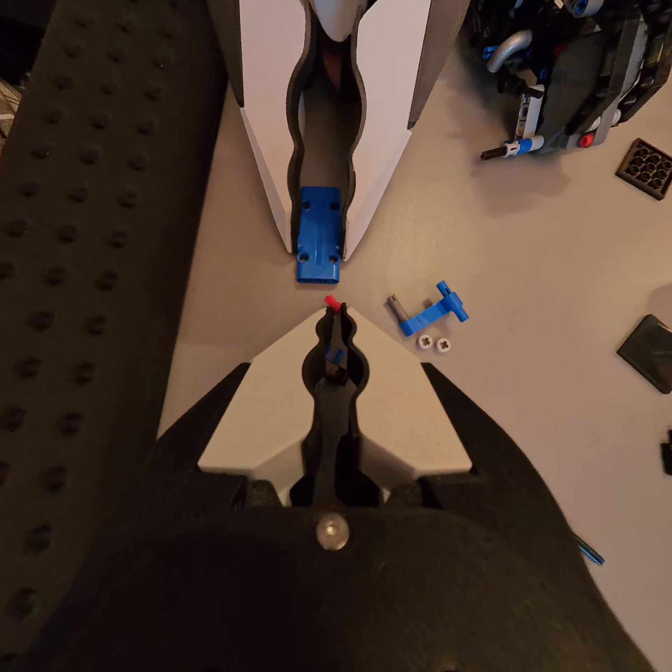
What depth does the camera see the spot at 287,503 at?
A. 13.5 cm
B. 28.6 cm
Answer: A
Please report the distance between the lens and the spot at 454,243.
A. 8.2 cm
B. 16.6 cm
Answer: B
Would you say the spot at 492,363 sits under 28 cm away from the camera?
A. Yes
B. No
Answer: A
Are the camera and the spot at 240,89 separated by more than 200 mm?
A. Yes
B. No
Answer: B
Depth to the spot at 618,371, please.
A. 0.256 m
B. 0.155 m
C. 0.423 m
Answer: B
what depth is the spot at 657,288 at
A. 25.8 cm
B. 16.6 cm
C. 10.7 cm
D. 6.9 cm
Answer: B
